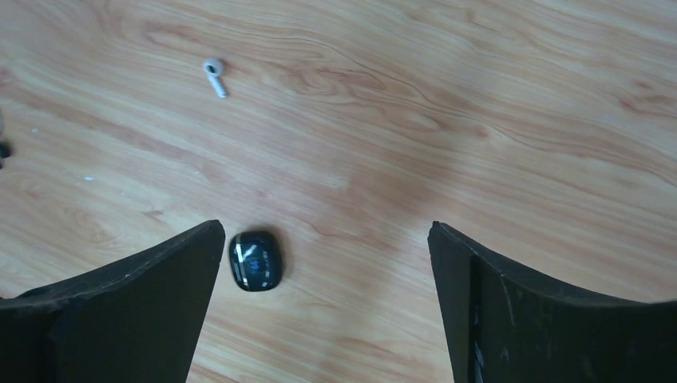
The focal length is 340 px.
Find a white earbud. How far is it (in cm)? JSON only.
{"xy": [212, 65], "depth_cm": 28.1}
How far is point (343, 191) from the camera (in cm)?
28.4
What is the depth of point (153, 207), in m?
0.319
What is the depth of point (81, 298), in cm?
7.0
